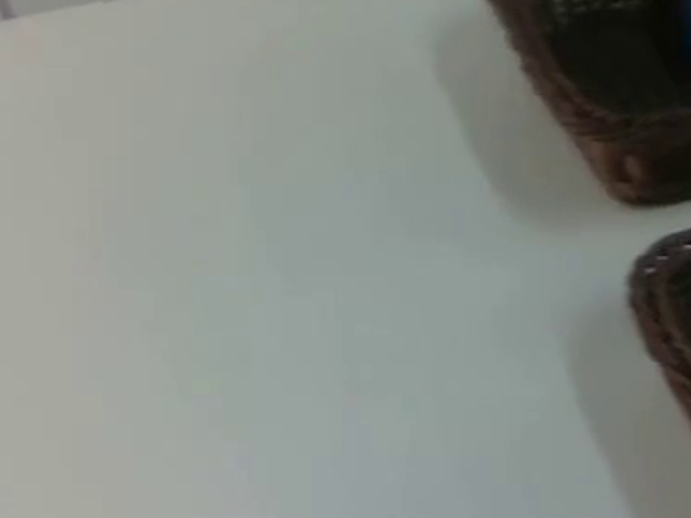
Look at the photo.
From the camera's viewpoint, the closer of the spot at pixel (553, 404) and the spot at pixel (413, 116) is the spot at pixel (553, 404).
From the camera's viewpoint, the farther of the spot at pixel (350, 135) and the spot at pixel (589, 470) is the spot at pixel (350, 135).
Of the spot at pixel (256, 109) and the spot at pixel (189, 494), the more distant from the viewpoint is the spot at pixel (256, 109).
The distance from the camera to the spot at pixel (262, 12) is 732 mm.
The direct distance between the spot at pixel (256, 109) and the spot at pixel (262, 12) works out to 96 mm.
